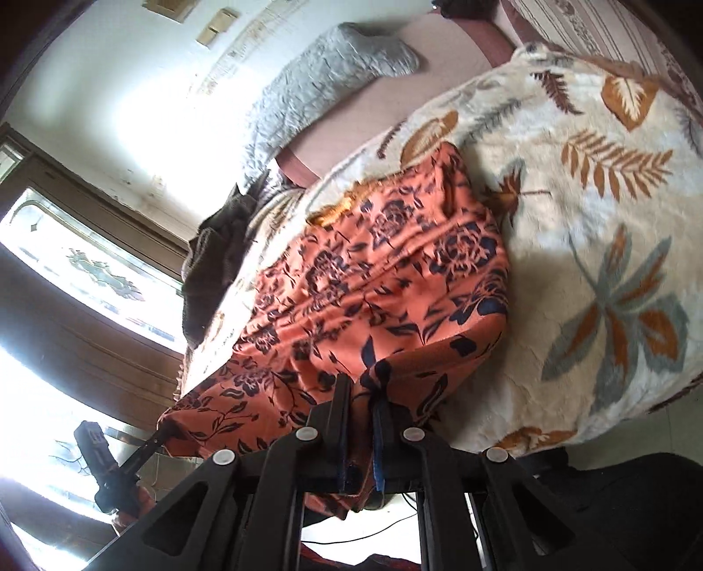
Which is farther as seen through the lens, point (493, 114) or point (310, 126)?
point (310, 126)

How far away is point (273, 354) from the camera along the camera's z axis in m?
0.40

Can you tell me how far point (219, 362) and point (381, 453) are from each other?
0.60m

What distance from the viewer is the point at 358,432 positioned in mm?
94

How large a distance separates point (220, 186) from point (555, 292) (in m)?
1.35

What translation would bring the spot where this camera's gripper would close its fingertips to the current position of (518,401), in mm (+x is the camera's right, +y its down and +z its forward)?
(127, 36, 49)

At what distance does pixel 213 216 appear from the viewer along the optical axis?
833 millimetres

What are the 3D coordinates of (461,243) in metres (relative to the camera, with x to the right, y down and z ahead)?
(0.103, -0.065, 0.246)

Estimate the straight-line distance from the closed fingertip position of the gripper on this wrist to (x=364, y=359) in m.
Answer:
0.10

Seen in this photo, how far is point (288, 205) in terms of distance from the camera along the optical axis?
2.491 feet

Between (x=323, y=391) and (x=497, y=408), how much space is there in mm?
168

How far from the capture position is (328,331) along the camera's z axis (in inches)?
11.17

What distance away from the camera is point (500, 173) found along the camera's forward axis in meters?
0.27

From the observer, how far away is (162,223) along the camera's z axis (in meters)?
1.16

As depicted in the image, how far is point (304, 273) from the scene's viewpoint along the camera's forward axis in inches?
16.38

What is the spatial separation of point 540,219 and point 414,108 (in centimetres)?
55.0

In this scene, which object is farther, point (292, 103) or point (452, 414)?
point (292, 103)

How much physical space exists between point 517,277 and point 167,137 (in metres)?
1.40

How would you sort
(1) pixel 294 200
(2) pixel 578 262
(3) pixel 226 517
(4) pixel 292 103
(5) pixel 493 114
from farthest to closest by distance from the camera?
(1) pixel 294 200 → (4) pixel 292 103 → (5) pixel 493 114 → (2) pixel 578 262 → (3) pixel 226 517

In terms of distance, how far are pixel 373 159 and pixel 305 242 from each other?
9.64 inches

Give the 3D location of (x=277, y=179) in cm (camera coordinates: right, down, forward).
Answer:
(-27.3, -44.9, 82.8)

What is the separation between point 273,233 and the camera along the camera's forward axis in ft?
2.34

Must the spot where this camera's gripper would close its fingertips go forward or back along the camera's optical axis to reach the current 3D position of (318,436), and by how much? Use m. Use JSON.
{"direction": "back", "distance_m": 0.053}

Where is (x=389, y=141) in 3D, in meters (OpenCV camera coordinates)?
(0.074, -0.371, 0.510)

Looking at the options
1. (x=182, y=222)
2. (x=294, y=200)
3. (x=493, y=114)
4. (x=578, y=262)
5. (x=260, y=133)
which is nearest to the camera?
(x=578, y=262)

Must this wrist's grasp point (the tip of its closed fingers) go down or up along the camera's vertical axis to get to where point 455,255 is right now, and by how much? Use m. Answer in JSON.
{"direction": "up", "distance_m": 0.090}
